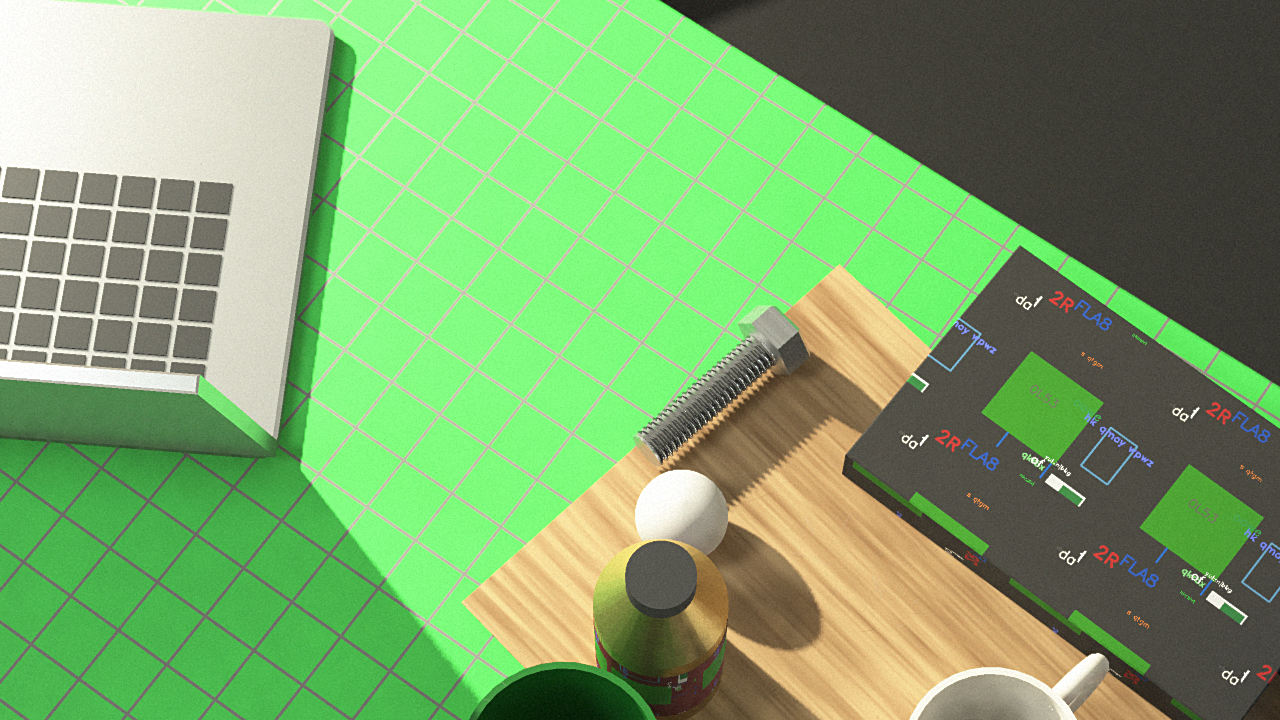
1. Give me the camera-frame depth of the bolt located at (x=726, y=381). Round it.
1.3 m
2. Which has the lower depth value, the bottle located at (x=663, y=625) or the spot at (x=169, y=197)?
the bottle located at (x=663, y=625)
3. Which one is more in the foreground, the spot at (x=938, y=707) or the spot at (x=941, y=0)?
the spot at (x=938, y=707)
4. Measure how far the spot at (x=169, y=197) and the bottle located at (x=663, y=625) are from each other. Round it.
0.4 m
